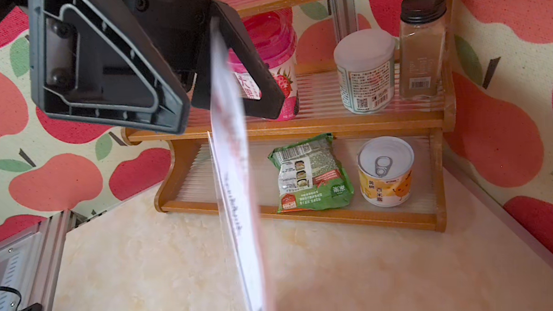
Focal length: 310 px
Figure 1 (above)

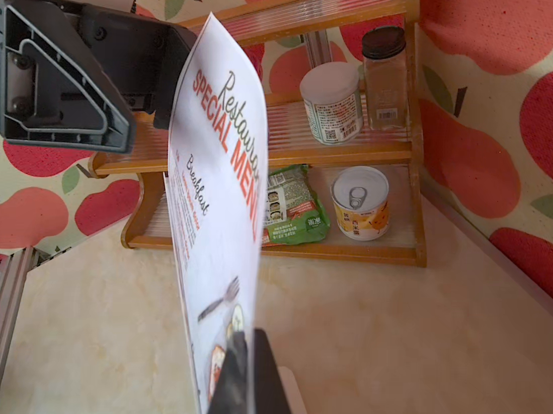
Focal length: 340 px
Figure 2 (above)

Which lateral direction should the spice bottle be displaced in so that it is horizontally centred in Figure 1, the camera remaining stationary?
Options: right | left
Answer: left
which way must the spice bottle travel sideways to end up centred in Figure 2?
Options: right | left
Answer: left
